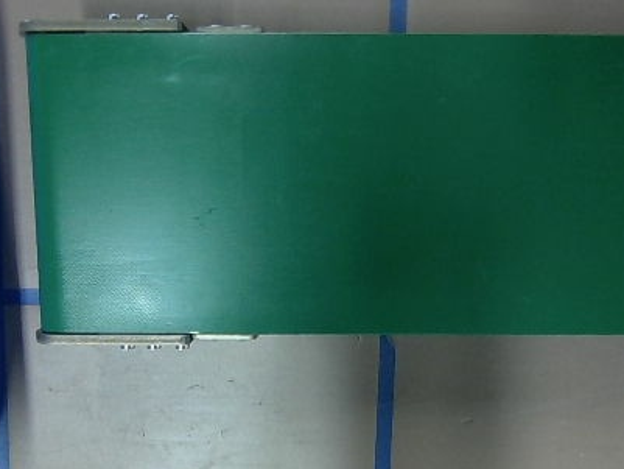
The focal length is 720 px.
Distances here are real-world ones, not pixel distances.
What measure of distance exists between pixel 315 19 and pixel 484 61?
0.372 feet

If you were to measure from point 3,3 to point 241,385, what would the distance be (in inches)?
10.35

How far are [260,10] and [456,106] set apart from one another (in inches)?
5.41

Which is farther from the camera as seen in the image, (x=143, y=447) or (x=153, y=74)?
(x=143, y=447)

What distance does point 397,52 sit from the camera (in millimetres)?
363

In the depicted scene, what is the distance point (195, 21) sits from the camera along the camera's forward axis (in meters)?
0.430

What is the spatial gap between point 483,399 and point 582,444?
2.76 inches

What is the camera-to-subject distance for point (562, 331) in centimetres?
36.9

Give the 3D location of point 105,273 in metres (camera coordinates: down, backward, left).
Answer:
(0.020, -0.370, 0.106)

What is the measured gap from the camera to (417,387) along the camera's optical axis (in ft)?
1.447

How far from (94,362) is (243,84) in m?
0.198

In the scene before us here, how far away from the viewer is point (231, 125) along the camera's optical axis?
36.6cm

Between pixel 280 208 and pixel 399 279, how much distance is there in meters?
0.071

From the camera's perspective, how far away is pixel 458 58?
1.191ft

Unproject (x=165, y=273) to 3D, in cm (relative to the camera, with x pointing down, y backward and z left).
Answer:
(2.0, -37.0, 7.5)

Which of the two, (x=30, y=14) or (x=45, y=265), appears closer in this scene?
(x=45, y=265)

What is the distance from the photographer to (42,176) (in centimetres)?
36.8

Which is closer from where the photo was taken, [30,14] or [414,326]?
[414,326]

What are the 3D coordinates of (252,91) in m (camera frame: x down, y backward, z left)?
(-0.071, -0.365, 0.029)

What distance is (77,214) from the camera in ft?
1.211

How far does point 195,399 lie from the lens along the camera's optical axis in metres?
0.443
